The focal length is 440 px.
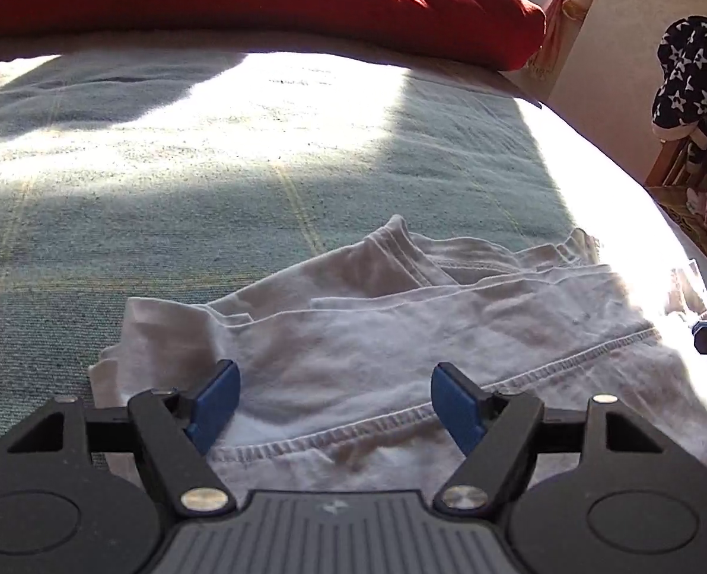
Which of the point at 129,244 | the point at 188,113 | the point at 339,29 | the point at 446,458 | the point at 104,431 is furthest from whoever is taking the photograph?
the point at 339,29

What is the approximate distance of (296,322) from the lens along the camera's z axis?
0.174 metres

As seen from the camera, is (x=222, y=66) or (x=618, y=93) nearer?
(x=222, y=66)

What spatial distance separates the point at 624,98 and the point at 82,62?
1.717 meters

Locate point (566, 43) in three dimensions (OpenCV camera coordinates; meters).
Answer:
(0.938, -1.036, 1.543)

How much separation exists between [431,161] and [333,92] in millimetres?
131

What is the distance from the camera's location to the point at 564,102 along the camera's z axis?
5.237ft

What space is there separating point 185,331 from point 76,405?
0.219 ft

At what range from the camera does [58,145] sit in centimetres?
23.1

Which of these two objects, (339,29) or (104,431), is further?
(339,29)

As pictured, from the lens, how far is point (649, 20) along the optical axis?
3.775 ft

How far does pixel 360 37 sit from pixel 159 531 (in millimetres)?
664

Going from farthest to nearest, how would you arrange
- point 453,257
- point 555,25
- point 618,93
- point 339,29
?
point 555,25 → point 618,93 → point 339,29 → point 453,257

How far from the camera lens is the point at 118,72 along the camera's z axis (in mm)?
330

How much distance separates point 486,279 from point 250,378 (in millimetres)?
139

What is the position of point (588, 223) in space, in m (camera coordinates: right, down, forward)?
(0.221, -0.057, 0.370)

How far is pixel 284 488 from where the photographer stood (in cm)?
12.6

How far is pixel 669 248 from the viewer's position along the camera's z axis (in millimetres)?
412

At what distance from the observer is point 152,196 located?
220 mm

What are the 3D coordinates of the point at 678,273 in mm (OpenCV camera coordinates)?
(307, -9, 336)

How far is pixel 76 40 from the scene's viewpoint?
14.87 inches

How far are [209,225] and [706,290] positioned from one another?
496 mm

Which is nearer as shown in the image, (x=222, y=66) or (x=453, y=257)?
(x=453, y=257)
